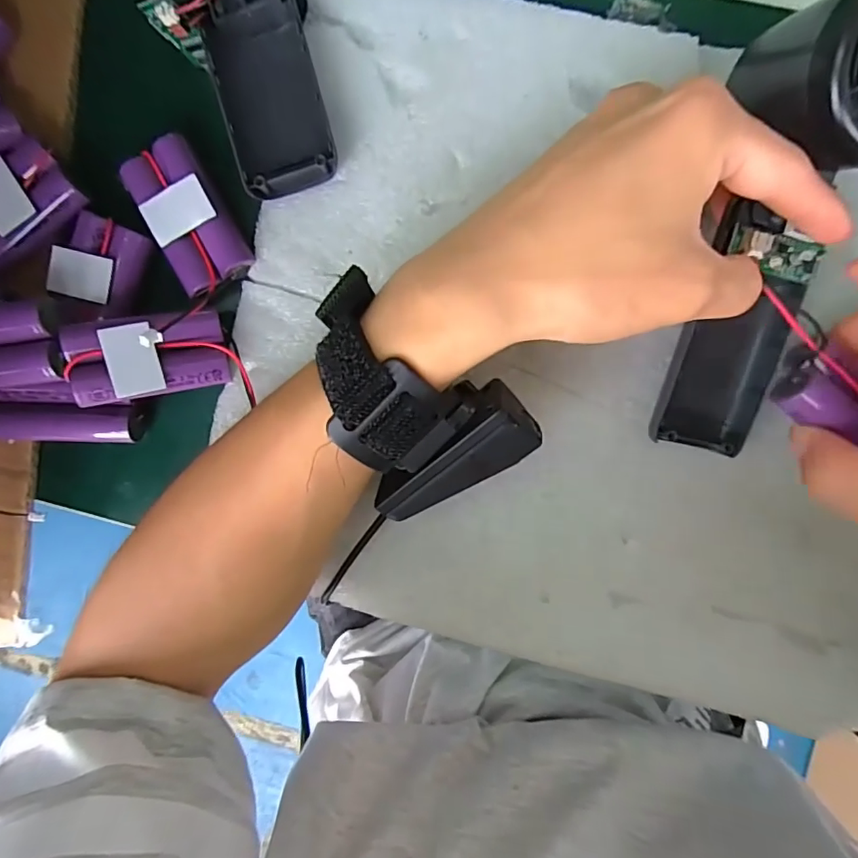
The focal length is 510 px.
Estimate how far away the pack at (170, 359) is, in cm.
23.1
